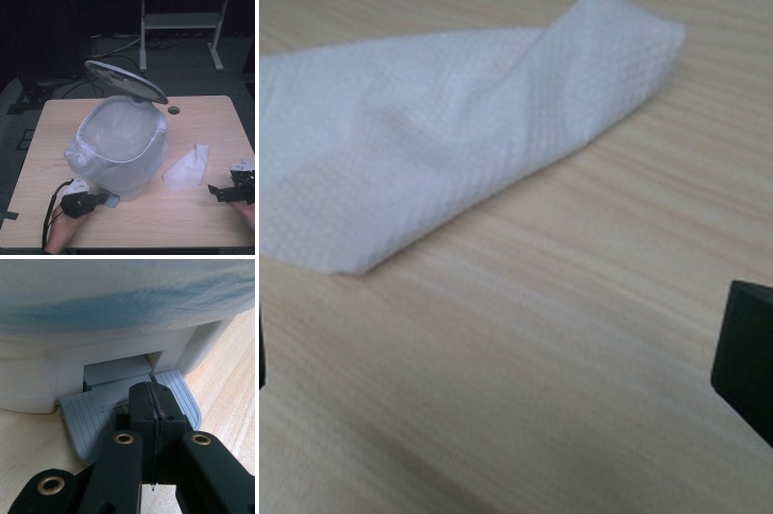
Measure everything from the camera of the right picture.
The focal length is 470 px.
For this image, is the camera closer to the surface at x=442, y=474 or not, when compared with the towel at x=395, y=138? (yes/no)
Yes
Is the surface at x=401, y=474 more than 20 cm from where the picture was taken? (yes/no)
No
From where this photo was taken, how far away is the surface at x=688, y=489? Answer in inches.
5.0 in
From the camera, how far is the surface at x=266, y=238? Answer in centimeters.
14.4 cm
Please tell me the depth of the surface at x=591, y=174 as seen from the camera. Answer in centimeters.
17.3 cm
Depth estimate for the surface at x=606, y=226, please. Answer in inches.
6.4 in
